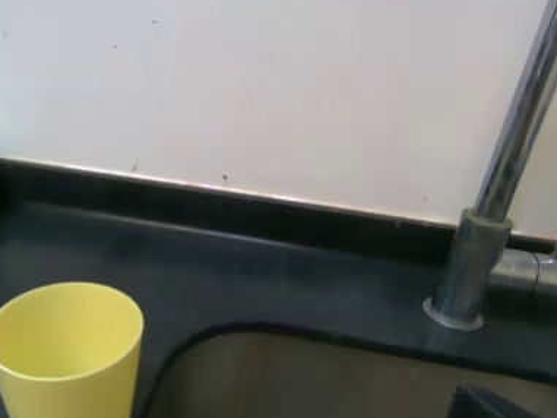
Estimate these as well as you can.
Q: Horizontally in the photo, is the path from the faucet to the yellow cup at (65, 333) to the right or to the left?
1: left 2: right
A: 1
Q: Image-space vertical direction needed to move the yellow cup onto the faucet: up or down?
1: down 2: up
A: 2
